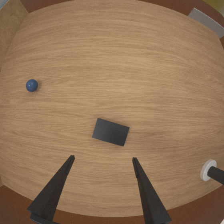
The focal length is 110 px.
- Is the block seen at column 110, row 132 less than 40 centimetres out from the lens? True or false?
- True.
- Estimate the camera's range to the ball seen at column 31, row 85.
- Roughly 24.4 centimetres from the viewpoint.
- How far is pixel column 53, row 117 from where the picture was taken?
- 27.4 centimetres.
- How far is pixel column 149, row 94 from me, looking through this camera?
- 28.5 centimetres or so.
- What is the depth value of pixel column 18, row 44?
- I'd estimate 28.8 centimetres.
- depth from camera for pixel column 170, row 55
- About 29.7 centimetres.
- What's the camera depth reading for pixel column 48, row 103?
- 27.6 centimetres, roughly.
